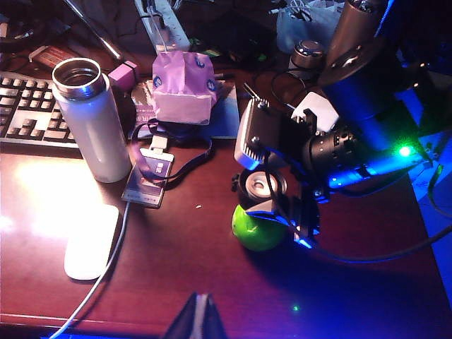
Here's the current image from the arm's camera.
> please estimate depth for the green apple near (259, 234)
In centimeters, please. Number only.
43.5
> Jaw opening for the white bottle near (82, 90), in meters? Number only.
0.066
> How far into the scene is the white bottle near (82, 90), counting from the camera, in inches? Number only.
15.1
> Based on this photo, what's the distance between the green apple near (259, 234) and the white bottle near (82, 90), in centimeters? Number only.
28.7
